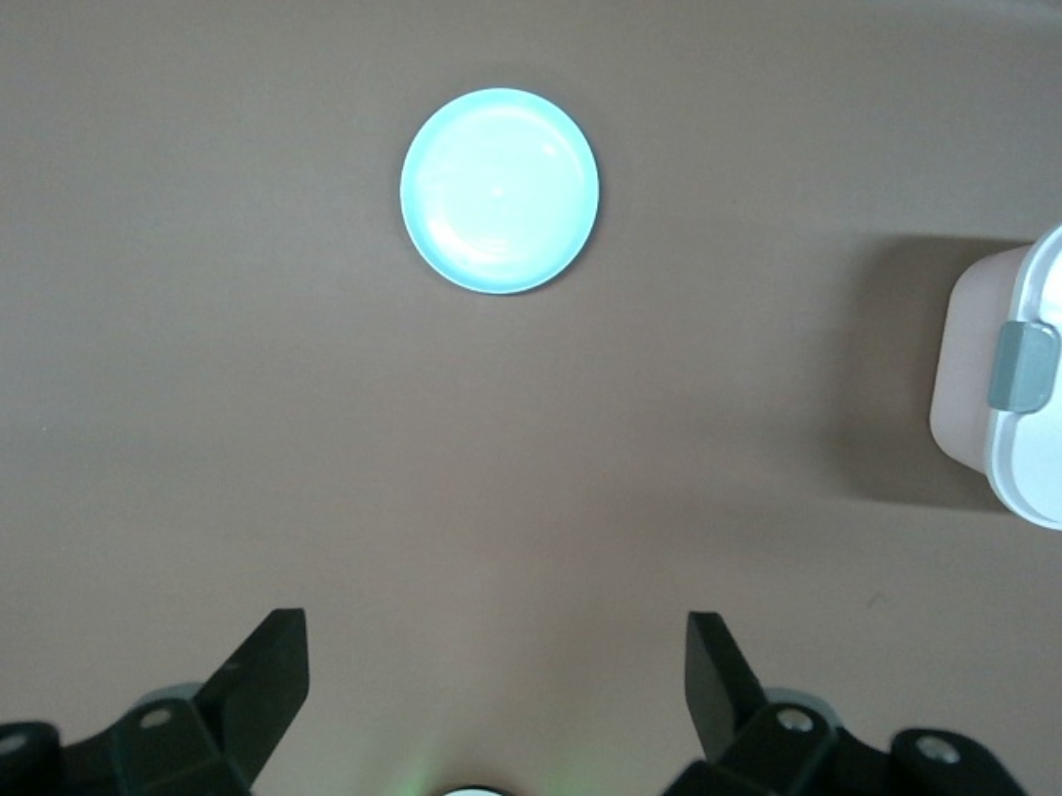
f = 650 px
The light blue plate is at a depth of twenty-four inches.
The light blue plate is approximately seven inches in width.
